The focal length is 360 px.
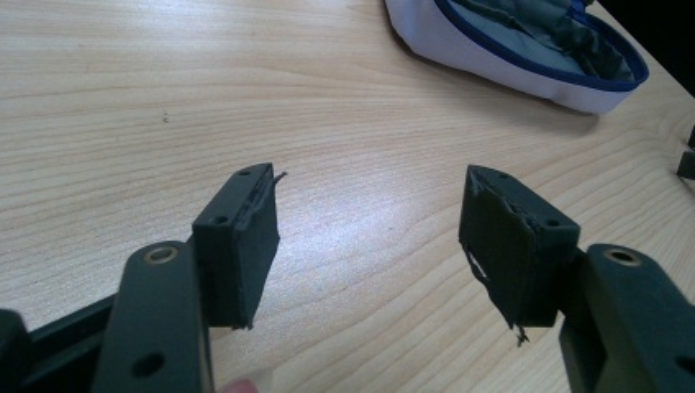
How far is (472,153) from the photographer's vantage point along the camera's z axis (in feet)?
0.725

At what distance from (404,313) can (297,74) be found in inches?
5.32

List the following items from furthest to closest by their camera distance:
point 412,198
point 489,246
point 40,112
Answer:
point 412,198 > point 40,112 > point 489,246

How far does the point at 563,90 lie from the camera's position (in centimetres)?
25.5

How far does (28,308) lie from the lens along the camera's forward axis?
10.3 cm

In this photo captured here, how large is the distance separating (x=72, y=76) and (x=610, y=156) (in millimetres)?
361

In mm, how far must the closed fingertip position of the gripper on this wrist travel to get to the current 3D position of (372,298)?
61

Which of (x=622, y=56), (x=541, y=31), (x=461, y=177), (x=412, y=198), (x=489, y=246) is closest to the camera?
(x=489, y=246)

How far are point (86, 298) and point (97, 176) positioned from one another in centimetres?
4.5

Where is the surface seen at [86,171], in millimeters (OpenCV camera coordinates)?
(-95, -9, 128)

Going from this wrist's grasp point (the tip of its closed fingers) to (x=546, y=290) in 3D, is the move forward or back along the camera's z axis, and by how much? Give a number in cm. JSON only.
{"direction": "back", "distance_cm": 2.9}

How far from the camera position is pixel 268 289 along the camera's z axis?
0.132m

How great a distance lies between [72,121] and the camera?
135mm

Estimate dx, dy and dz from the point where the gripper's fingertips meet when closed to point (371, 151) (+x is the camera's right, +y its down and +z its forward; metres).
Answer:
(0.008, -0.019, 0.080)

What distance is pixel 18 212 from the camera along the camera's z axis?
114 millimetres

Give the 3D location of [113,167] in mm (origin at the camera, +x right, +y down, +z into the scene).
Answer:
(-88, -11, 132)

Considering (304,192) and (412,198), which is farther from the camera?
(412,198)

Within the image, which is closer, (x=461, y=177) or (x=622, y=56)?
(x=461, y=177)

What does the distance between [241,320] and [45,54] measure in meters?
0.146

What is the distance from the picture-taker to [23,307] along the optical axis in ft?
0.337

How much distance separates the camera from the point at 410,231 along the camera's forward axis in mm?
171

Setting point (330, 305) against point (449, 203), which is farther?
point (449, 203)

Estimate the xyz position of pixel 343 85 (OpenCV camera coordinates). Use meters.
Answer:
(-0.002, -0.064, 0.205)

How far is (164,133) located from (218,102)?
30 millimetres

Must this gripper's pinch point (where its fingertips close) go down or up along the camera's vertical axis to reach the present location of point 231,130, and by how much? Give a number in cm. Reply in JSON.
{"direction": "up", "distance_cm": 2.6}

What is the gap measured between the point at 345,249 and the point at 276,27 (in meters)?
0.141

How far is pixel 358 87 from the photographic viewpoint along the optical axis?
21.0 centimetres
